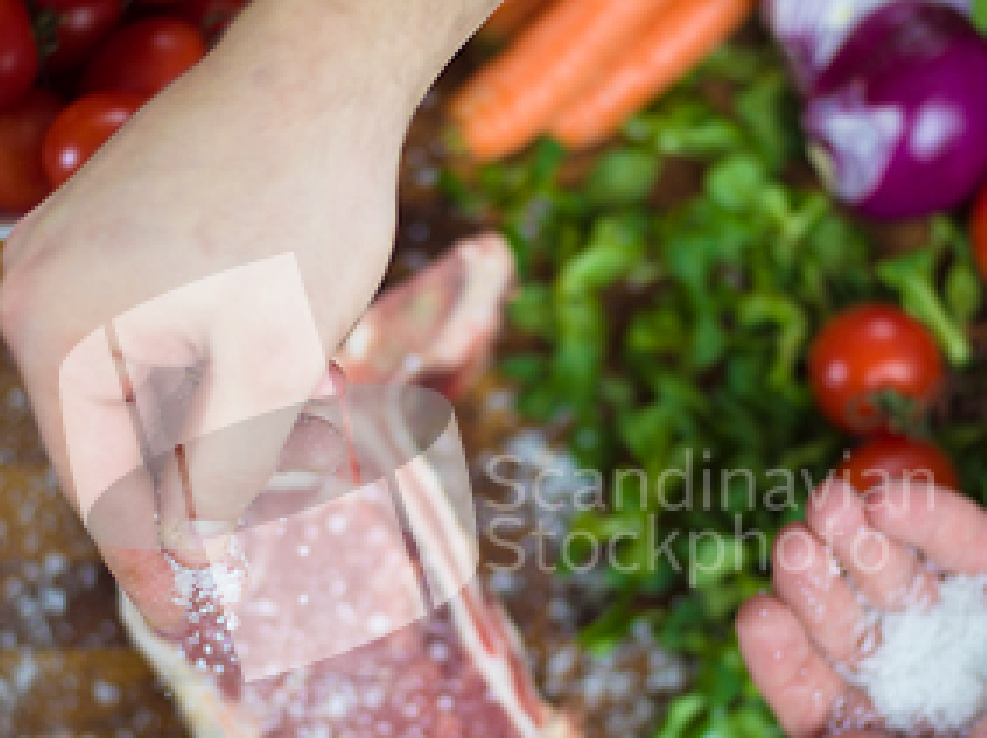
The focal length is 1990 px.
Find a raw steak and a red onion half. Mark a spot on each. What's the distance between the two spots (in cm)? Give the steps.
Raw steak: pixel (425, 687), depth ≈ 63.7 cm
Red onion half: pixel (908, 113), depth ≈ 64.4 cm
Difference across the image ≈ 24.2 cm
Depth difference = 64.4 - 63.7 = 0.7 cm
Distance = √(difference across the image² + depth difference²) = √(24.2² + 0.7²) = 24.2 cm
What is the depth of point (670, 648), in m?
0.663
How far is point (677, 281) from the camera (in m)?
0.676
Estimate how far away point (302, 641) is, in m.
0.640
